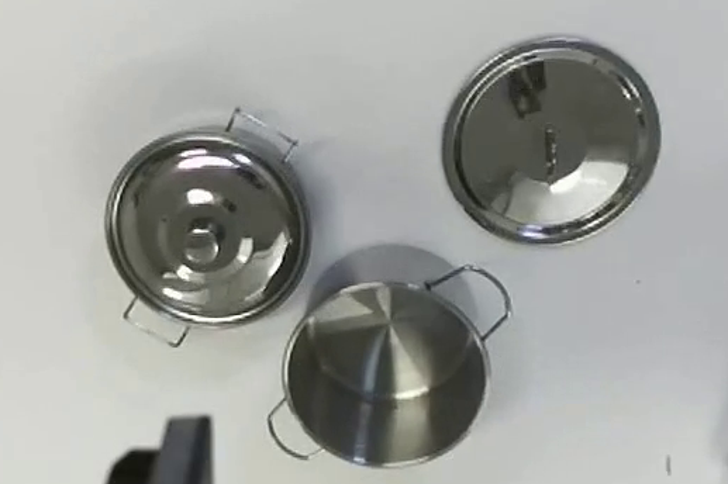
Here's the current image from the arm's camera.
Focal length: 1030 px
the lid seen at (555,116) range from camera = 48.5 cm.
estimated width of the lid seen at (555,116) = 9.8 cm.
